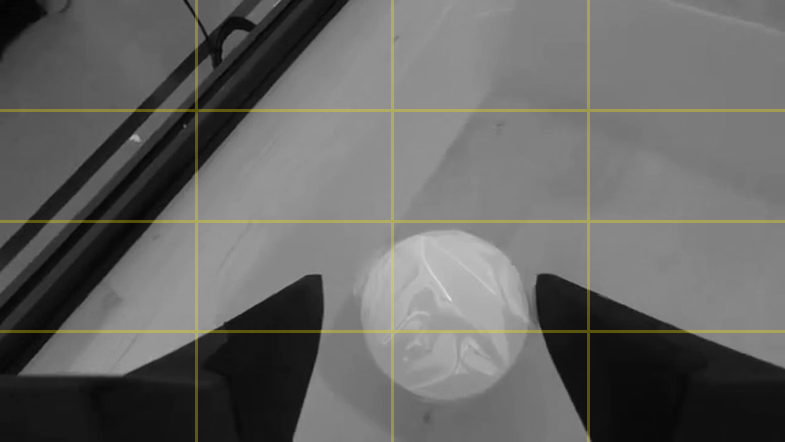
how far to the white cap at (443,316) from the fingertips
approx. 9 mm
